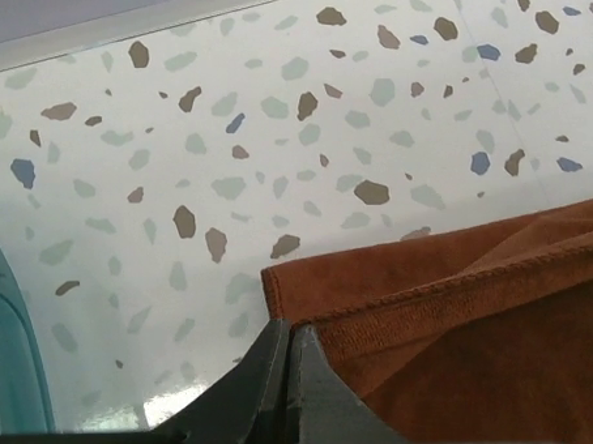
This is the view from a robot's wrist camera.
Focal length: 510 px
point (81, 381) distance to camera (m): 0.275
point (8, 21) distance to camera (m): 0.345
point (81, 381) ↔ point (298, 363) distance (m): 0.212
